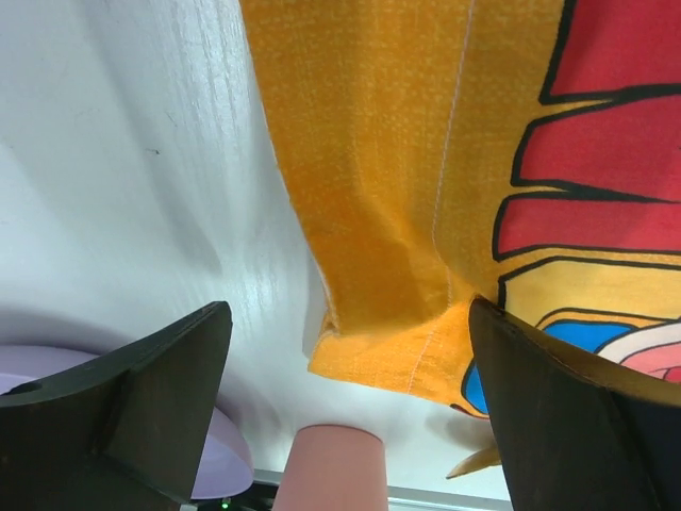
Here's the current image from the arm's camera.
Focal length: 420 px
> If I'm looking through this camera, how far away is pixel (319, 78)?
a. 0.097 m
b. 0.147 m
a
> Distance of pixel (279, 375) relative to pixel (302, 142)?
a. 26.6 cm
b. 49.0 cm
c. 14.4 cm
c
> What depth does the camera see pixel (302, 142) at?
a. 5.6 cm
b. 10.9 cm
b
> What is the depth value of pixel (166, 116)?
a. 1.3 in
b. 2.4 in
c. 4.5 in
c
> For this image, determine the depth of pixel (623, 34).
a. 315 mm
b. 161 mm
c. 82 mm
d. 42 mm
c
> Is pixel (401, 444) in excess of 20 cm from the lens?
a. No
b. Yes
b
